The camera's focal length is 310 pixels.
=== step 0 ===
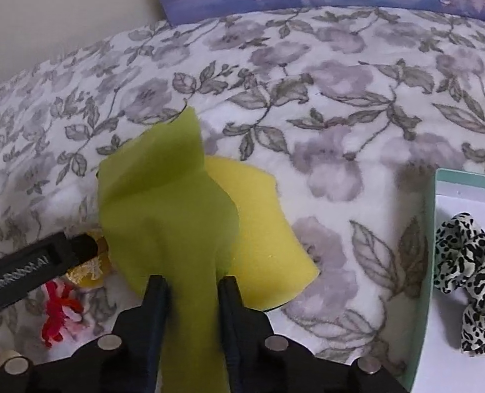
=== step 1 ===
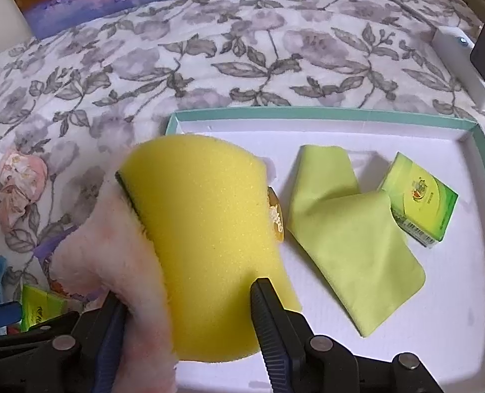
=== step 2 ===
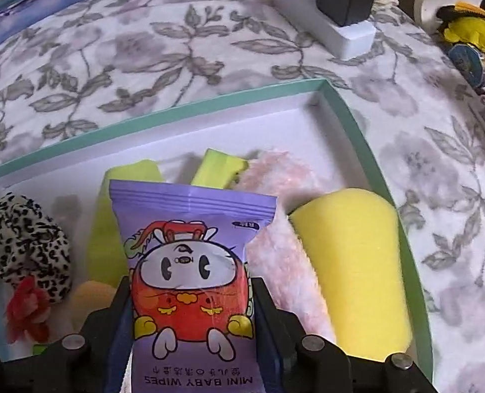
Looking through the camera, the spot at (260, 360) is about 8.8 cm away.
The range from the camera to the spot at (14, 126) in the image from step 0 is 40.3 cm.
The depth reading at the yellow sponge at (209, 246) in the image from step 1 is 11.3 cm.
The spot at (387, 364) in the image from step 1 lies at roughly 7.3 cm from the camera.
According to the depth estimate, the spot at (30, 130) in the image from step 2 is 24.1 cm from the camera.
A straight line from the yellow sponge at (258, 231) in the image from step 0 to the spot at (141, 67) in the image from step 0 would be 31.2 cm long.
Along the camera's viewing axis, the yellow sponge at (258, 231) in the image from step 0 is 16.8 cm out.
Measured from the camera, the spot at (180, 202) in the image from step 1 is 11.5 cm away.
